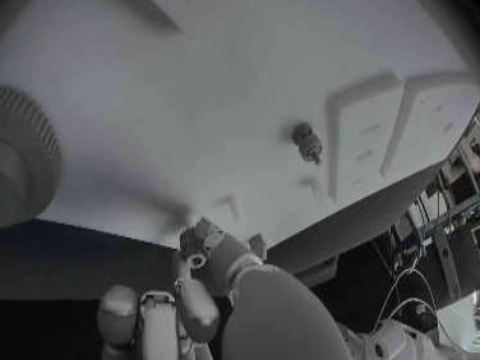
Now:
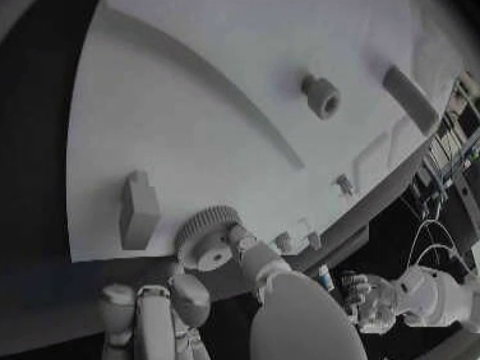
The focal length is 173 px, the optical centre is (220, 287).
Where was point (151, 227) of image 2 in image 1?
moved
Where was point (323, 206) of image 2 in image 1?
[270, 189]
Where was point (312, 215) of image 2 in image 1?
[247, 198]
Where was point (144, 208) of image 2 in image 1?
moved
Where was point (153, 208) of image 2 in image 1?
moved
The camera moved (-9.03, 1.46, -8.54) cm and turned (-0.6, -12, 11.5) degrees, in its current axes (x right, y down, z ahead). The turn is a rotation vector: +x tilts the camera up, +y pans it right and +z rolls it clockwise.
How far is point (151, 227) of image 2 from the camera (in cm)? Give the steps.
In image 1: it moved, so can't triangulate
Depth by eye ≈ 7.1 cm
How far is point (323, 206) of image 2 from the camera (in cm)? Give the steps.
In image 1: (270, 189)
Lens distortion: too large to triangulate
Depth by eye ≈ 20.7 cm
